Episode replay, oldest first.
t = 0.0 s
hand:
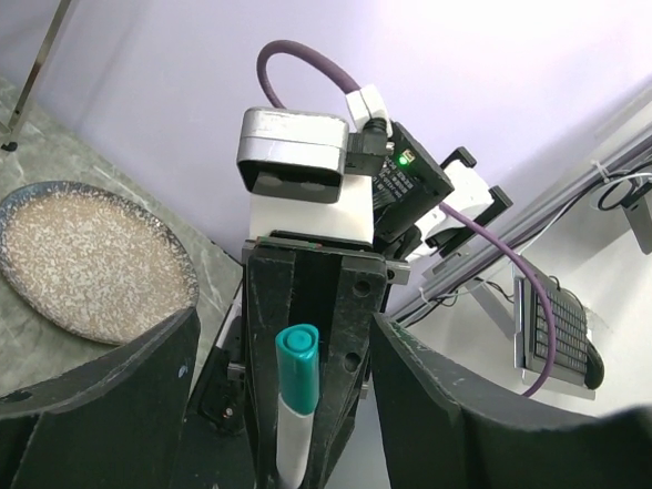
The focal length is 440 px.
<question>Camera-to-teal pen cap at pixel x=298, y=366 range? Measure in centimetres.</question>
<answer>11.8</answer>
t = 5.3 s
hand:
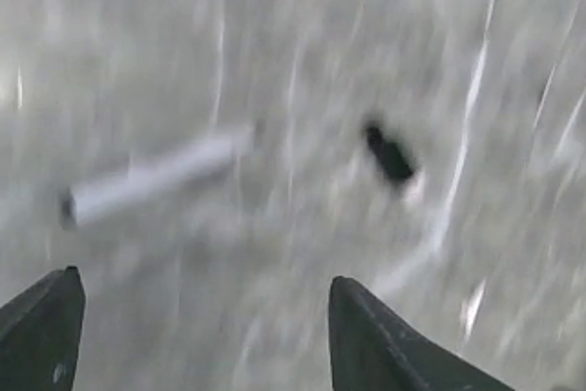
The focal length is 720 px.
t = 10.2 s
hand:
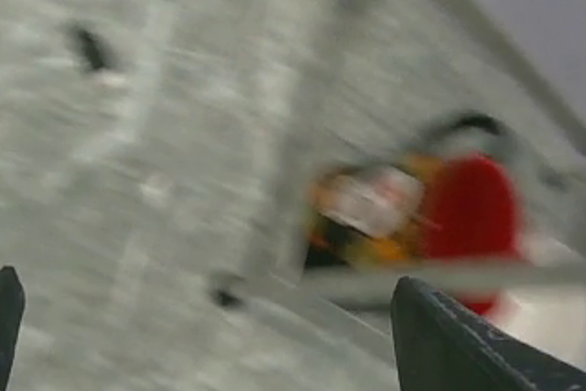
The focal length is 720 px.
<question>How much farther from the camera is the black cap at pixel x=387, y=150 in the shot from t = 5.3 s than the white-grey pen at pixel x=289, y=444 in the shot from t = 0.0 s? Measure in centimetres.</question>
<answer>16.5</answer>
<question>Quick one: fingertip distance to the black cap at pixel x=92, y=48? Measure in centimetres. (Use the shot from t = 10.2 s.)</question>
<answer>30.8</answer>
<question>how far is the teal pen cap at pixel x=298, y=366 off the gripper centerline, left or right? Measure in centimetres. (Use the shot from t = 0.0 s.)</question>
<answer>right: 0.6</answer>
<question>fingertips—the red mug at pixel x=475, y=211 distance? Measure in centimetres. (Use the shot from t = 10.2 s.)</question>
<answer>35.6</answer>
